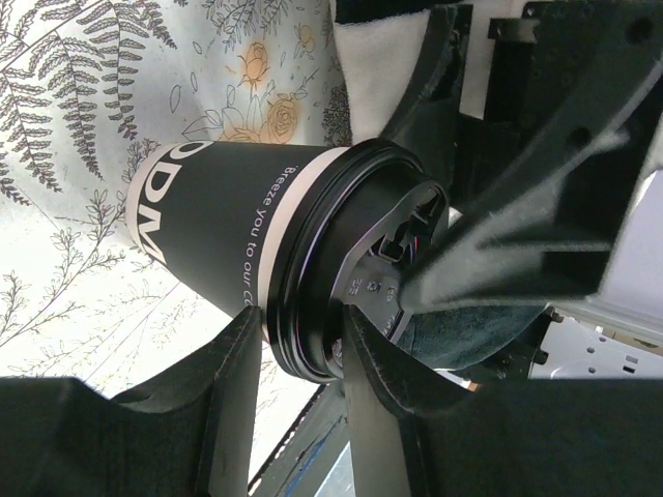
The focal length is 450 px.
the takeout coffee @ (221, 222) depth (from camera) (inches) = 6.1
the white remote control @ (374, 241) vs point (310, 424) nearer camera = Not visible
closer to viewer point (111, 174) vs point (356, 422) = point (356, 422)
